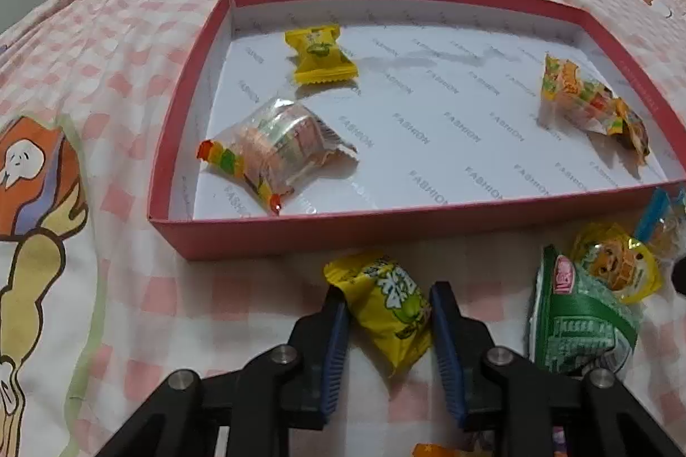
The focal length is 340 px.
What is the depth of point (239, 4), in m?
0.18
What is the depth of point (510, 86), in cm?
19.2
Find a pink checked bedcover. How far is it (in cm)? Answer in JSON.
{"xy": [100, 278], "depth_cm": 10.8}
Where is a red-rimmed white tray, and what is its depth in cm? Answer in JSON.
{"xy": [440, 111], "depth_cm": 17.2}
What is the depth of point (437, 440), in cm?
9.9
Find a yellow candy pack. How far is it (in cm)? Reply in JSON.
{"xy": [384, 298], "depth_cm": 10.3}
